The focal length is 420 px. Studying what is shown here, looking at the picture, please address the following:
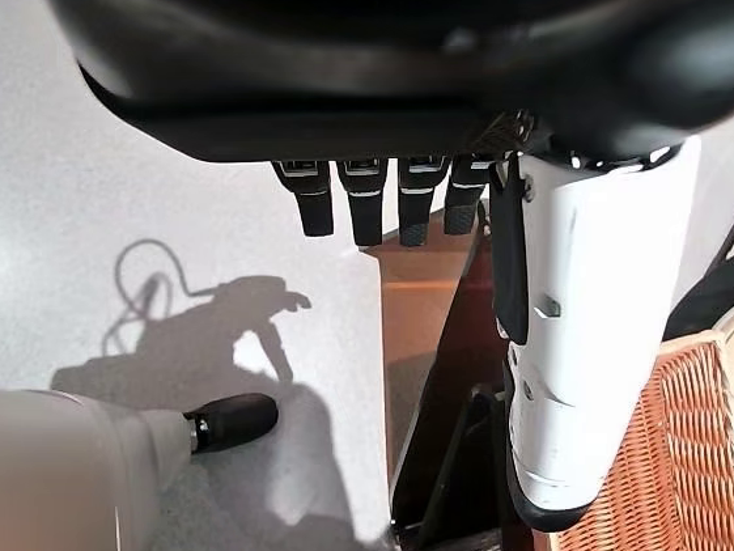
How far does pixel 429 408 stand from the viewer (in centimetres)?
50.3

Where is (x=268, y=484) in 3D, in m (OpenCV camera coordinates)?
(-0.131, 0.281, 0.578)

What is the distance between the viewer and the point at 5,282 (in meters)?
0.545

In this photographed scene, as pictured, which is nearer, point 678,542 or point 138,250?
point 678,542

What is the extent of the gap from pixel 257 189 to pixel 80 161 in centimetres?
23.7

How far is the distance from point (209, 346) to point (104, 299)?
0.146m

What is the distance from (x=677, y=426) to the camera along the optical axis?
41.2 centimetres

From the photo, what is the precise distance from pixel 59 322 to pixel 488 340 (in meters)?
0.527

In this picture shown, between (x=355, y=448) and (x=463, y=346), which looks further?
(x=355, y=448)

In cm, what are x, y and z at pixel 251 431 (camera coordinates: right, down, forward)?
(-15.0, 20.4, 56.4)

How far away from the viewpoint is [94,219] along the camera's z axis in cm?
59.3

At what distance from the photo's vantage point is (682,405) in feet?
1.333

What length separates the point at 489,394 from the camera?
374 millimetres

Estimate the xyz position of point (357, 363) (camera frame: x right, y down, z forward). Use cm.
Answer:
(-1.4, 13.7, 65.7)

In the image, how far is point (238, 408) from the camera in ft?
1.854

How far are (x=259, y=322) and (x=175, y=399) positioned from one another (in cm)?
14.5

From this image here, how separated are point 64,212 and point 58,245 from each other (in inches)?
1.83

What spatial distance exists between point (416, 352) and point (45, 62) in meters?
0.702

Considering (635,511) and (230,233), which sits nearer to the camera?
(635,511)

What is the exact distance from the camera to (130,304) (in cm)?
58.1

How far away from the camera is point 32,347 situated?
0.537 m
